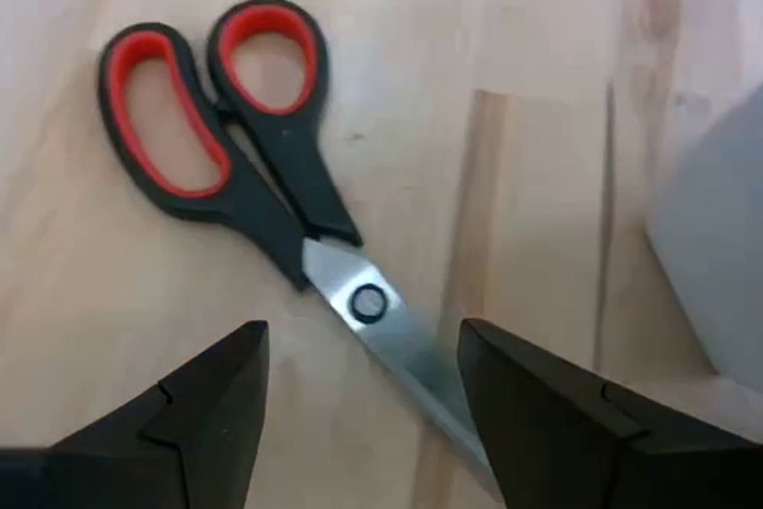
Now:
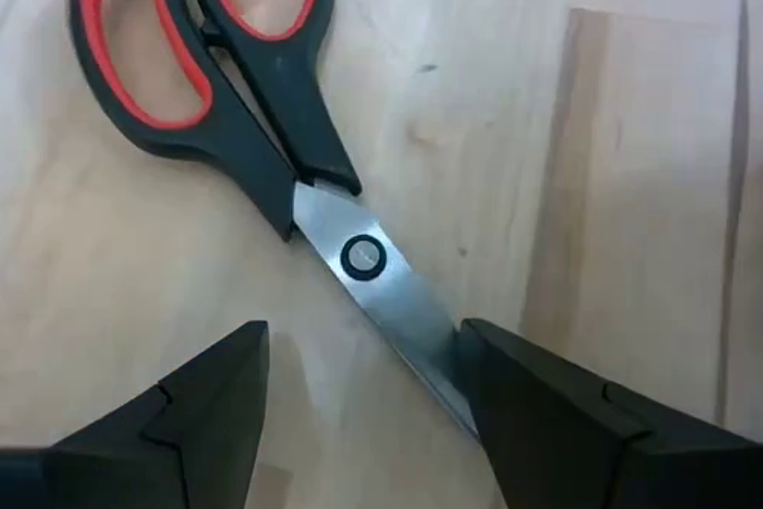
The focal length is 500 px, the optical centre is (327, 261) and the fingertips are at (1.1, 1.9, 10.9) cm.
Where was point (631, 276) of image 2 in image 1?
[524, 318]
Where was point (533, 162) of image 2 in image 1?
[444, 219]
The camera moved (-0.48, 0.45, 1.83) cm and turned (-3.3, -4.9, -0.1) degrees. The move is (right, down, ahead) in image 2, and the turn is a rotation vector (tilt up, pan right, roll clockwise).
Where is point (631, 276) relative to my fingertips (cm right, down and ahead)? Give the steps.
Same point in image 1: (524, 318)
Lens distortion: small
Corrected for the turn = (524, 318) rotated by (3.3, 4.9, 0.1) degrees = (574, 291)
Shift in x = 574 − 631 = -57 px
Pixels from centre = 574 − 327 = 247 px
Depth = (focal length × move right − pixels from centre × move ahead) / shift = (500 × (-0.48) − 247 × 1.83) / (-57) = (-240 − 452.01) / (-57) = -692.01 / (-57) = 12.1 cm
Right of the camera = (x − centre x) × depth / focal length = (631 − 327) × 12.1 / 500 = 7.4 cm
Down from the camera = (y − centre y) × depth / focal length = (276 − 261) × 12.1 / 500 = 0.4 cm
From the fingertips = (right, down, depth) − fingertips = (7.4, 0.4, 12.1) − (1.1, 1.9, 10.9) = (6.3, -1.5, 1.2) cm
Between the fingers? no
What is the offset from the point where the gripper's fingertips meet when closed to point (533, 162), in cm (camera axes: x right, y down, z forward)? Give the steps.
Same point in image 1: (444, 219)
Lens distortion: small
Corrected for the turn = (444, 219) rotated by (3.3, 4.9, 0.1) degrees = (491, 189)
Shift in x = 491 − 533 = -42 px
Pixels from centre = 491 − 327 = 164 px
Depth = (focal length × move right − pixels from centre × move ahead) / shift = (500 × (-0.48) − 164 × 1.83) / (-42) = (-240 − 300.12) / (-42) = -540.12 / (-42) = 12.9 cm
Right of the camera = (x − centre x) × depth / focal length = (533 − 327) × 12.9 / 500 = 5.3 cm
Down from the camera = (y − centre y) × depth / focal length = (162 − 261) × 12.9 / 500 = -2.6 cm
From the fingertips = (right, down, depth) − fingertips = (5.3, -2.6, 12.9) − (1.1, 1.9, 10.9) = (4.2, -4.5, 2.0) cm
Between the fingers? no
